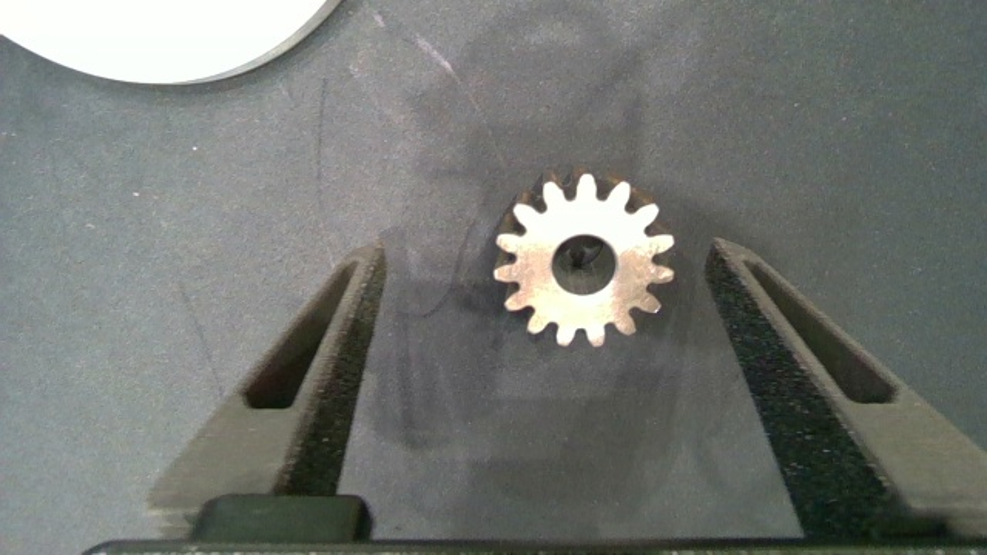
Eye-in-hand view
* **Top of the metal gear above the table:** 3.0 cm.
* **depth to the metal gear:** 11.2 cm.
